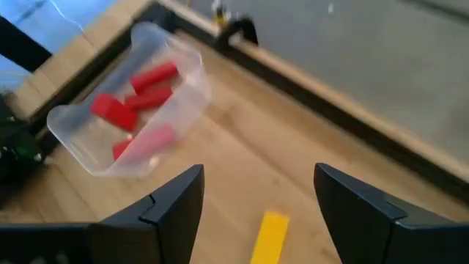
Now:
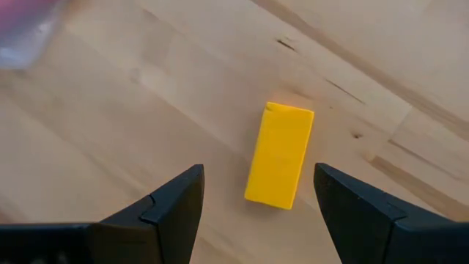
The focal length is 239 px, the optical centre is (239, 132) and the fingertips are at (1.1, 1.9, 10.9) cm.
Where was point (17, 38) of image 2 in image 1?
[141, 162]
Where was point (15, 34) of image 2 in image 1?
[140, 160]
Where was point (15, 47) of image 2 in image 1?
[139, 167]
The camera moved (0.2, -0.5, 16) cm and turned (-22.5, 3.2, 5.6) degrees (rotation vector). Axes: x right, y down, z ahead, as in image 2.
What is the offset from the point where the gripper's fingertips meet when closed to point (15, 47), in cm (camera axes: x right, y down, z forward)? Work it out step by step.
Match in image 1: (139, 167)
Lens distortion: small
Corrected for the turn = (139, 167) rotated by (22.5, -3.2, -5.6) degrees = (121, 82)
Disparity in x = 121 - 15 = 106 px
Pixels from centre = 121 - 239 = -118 px
Depth = (focal length * move right - pixels from centre * move ahead) / disparity = (239 * 0.2 - (-118) * 16) / 106 = (47.8 - (-1888)) / 106 = 1935.8 / 106 = 18.3 cm
Right of the camera ≈ -17.4 cm
Down from the camera ≈ -6.6 cm
From the fingertips = (right, down, depth) - fingertips = (-17.4, -6.6, 18.3) - (1.1, 1.9, 10.9) = (-18.5, -8.5, 7.4) cm
If I closed now, would that point be between the fingertips? no
